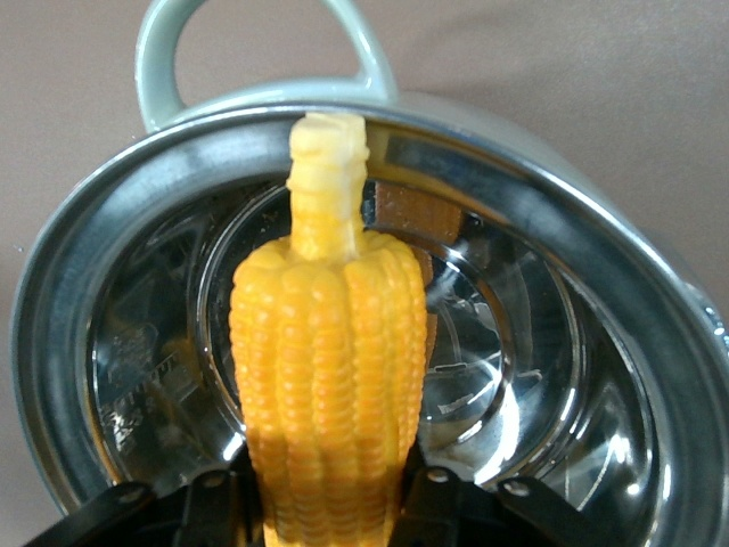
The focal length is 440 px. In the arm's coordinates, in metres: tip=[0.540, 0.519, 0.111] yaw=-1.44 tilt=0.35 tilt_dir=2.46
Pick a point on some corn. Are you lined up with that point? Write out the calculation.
Corn: at (327, 299)
Where the gripper would land: (338, 435)
Gap right in the picture ≈ 0.012 m (measured in the arm's xy plane; from this camera angle, the point appears left of the landing spot)
Gap up in the picture ≈ 0.072 m
Picture right, in the arm's axes = (cos(yaw), sin(yaw)) = (cos(-1.44), sin(-1.44)) = (0.130, -0.991)
Picture up, in the arm's axes = (-sin(yaw), cos(yaw)) = (0.991, 0.130)
Move = gap right × picture right + gap up × picture up = 0.012 × (0.130, -0.991) + 0.072 × (0.991, 0.130) = (0.073, -0.003) m
New position = tip + move = (0.540, 0.519) + (0.073, -0.003) = (0.613, 0.516) m
Distance to move = √(0.073² + (-0.003)²) = 0.073 m
Lined up (within 0.02 m)? 0.073 ≥ 0.02, so no
